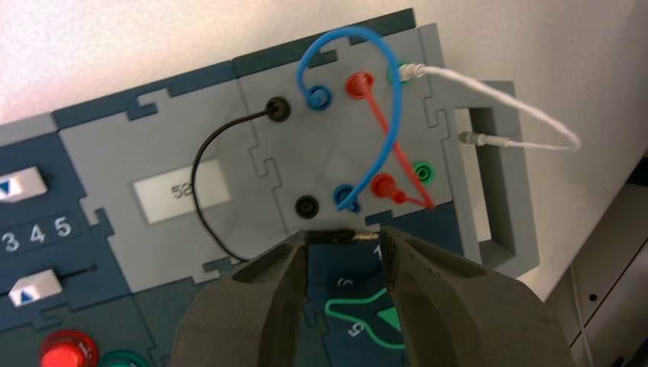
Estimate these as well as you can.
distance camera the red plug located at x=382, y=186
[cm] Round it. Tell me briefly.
The red plug located at x=382, y=186 has a depth from the camera of 19 centimetres.
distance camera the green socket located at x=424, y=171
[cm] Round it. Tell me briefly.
The green socket located at x=424, y=171 has a depth from the camera of 19 centimetres.
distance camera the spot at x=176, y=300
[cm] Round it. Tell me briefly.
The spot at x=176, y=300 has a depth from the camera of 20 centimetres.
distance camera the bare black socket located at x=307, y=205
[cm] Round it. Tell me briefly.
The bare black socket located at x=307, y=205 has a depth from the camera of 19 centimetres.
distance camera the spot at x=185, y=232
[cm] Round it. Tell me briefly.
The spot at x=185, y=232 has a depth from the camera of 19 centimetres.
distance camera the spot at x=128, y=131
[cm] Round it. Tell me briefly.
The spot at x=128, y=131 has a depth from the camera of 18 centimetres.
